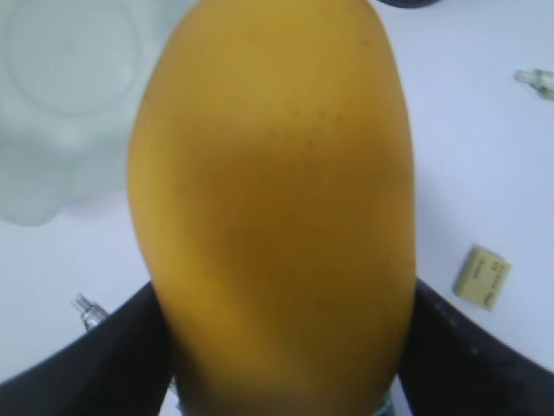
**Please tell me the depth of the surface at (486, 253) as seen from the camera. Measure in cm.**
approx. 26.1 cm

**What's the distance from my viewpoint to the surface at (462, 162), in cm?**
approx. 26.6 cm

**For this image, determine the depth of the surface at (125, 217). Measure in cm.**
approx. 28.1 cm

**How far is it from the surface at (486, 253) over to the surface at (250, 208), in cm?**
approx. 23.1 cm

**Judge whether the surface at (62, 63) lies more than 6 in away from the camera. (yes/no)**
yes

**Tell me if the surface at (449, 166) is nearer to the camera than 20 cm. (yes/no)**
no

